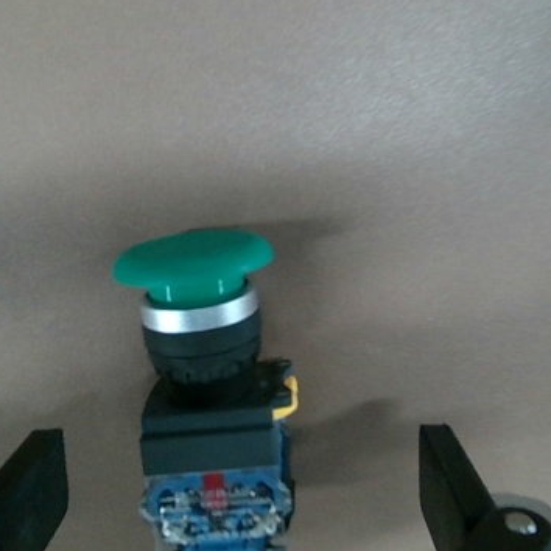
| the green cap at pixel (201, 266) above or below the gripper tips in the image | above |
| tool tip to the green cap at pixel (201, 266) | 5.1 centimeters |
